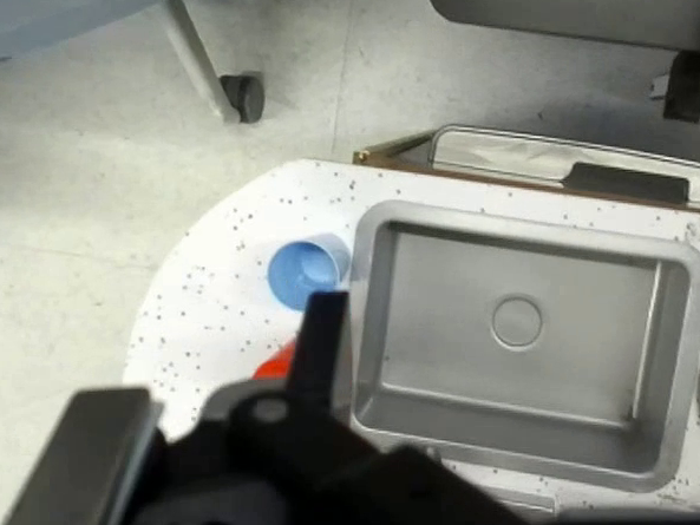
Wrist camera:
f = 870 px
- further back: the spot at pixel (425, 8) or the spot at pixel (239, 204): The spot at pixel (425, 8).
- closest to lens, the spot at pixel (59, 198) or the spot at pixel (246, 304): The spot at pixel (246, 304).
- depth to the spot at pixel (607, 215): 58.8 centimeters.
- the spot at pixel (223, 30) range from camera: 120.1 centimeters.
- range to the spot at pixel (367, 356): 67.8 centimeters.
